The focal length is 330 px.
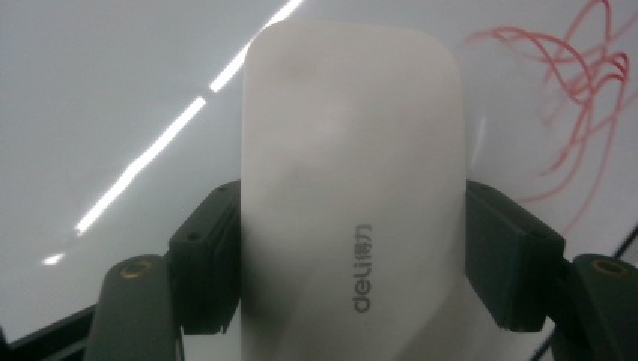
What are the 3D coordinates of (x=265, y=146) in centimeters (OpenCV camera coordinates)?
(-1.3, -0.9, 8.2)

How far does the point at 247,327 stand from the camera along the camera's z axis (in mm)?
82

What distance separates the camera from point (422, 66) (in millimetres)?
88

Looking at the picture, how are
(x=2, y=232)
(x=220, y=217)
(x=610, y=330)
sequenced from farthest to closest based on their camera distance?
(x=2, y=232)
(x=220, y=217)
(x=610, y=330)

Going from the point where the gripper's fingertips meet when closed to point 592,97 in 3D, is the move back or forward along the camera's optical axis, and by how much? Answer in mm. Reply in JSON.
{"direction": "forward", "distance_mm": 21}

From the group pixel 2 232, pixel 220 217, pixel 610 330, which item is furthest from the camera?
pixel 2 232

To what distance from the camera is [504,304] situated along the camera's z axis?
0.234 ft

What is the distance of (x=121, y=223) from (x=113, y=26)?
70 millimetres

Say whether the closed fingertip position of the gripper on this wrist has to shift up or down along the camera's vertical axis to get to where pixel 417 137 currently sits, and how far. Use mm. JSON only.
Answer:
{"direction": "up", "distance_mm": 19}

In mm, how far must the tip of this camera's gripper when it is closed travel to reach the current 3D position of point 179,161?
62

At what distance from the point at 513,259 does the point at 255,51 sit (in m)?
0.078

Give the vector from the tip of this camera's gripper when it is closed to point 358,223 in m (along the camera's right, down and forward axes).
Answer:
(0.000, 0.003, -0.031)

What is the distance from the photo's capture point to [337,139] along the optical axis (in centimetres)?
8.3

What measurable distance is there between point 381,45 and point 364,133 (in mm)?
24

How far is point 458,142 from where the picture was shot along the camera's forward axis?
8.9 cm

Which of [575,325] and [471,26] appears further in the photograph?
[471,26]

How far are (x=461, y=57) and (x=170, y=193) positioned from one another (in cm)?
12.0

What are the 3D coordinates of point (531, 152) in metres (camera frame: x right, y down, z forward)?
(0.085, -0.011, 0.129)

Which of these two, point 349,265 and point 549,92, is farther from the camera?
point 549,92

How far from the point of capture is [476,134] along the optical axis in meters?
0.125

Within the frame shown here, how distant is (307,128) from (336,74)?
0.016m

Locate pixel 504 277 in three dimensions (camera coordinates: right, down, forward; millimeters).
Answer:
(41, 21, 71)

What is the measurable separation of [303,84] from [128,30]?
77mm

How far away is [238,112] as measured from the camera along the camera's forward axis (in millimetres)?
121

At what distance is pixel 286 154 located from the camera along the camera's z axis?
3.23 inches

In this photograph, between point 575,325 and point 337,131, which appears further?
point 337,131

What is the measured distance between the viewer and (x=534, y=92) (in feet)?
0.424
